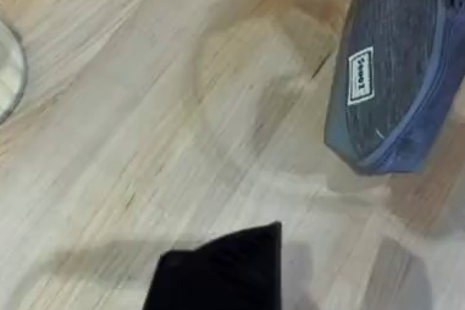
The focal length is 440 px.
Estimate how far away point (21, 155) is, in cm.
29.4
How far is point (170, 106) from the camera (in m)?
0.319
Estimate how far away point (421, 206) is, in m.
0.336
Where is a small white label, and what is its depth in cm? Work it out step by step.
Position in the image: (361, 60)
Edge pixels: (361, 51), (361, 101)
Span in pixels = 101 - 51 = 50 px
True span ≈ 3.6 cm
Depth = focal length · true span / span in pixels = 440 · 3.6 / 50 = 31.7 cm
